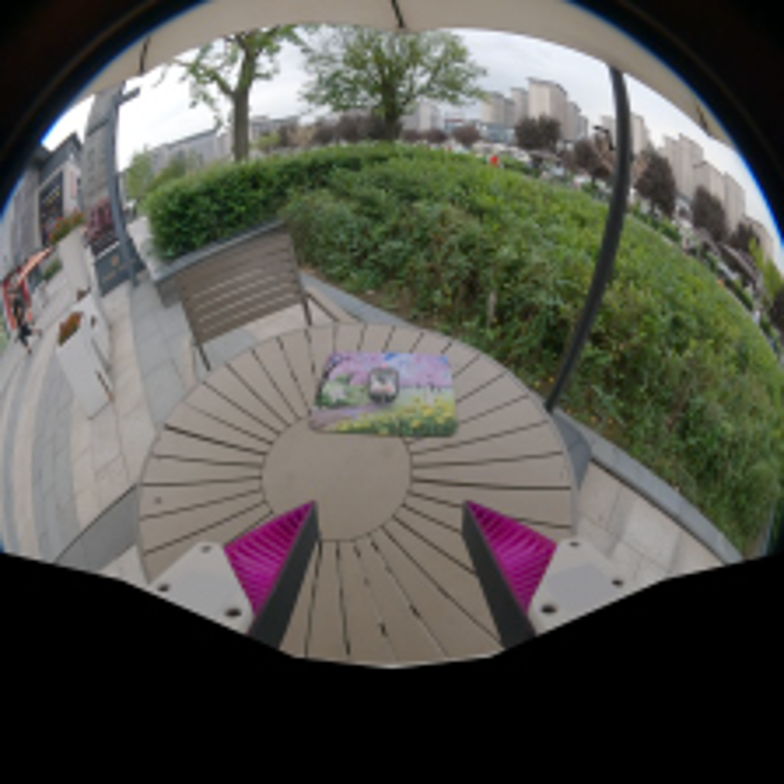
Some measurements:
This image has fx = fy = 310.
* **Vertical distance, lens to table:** 44.6 centimetres
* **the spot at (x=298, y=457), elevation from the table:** 0.0 centimetres
